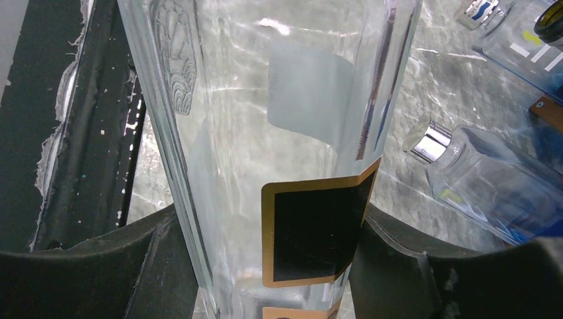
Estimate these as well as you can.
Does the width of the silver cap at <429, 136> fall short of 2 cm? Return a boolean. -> false
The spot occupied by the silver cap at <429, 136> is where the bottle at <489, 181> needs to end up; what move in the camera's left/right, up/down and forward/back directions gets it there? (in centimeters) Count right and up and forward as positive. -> (-4.0, 3.4, 1.1)
